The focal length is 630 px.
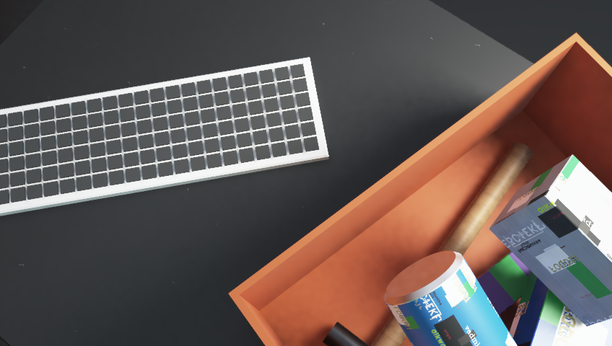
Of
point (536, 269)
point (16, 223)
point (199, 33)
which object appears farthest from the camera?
point (199, 33)

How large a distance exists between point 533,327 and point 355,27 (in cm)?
41.8

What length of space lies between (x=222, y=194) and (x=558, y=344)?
0.39 meters

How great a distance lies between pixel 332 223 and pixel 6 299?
0.40 meters

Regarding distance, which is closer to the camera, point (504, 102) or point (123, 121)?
point (504, 102)

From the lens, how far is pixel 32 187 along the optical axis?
0.72 m

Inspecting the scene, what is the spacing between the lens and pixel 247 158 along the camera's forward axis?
2.372 feet

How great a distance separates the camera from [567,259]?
0.53 meters

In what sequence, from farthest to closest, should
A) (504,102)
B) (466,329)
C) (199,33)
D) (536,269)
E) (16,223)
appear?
(199,33) → (16,223) → (504,102) → (536,269) → (466,329)

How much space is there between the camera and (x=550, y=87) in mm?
667

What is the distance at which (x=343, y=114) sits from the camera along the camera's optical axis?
75.4 cm

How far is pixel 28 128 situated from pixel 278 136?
0.30 meters

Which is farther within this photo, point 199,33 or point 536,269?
point 199,33

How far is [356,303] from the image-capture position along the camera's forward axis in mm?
685

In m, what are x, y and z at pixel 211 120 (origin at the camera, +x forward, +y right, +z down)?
(0.738, -0.112, -0.062)

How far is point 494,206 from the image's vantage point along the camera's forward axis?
0.69 meters

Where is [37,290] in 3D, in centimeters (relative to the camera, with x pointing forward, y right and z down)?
(70.3, -30.1, 13.2)

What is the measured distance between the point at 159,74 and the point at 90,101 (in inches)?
3.51

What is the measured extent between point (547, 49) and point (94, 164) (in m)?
1.39

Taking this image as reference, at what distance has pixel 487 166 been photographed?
0.73 metres

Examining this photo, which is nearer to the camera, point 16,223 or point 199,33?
point 16,223

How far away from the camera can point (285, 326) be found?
68.0cm

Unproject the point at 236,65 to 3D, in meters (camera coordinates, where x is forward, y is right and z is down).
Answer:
(0.777, -0.086, -0.133)
